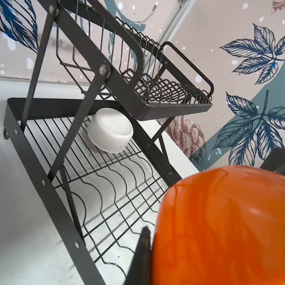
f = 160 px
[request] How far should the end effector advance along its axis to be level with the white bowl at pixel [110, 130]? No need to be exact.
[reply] about 281 mm
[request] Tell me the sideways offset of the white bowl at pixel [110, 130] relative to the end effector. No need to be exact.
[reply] left: 93 mm
